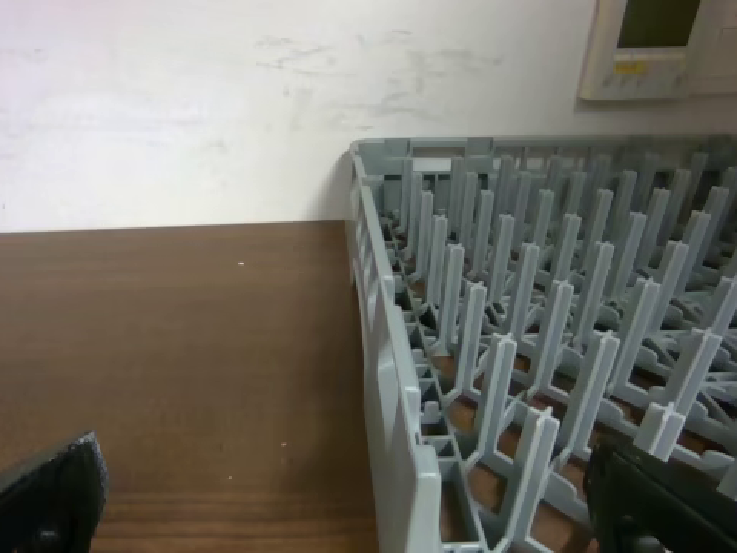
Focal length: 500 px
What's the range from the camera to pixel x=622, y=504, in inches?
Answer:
around 3.4 in
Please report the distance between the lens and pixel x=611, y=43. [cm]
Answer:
around 56.5 cm
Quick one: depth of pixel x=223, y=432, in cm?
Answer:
around 32.1 cm
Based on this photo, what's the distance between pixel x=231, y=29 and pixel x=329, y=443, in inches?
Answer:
around 16.8 in
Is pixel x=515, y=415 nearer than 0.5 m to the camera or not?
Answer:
yep
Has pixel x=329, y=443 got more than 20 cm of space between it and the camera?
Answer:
yep
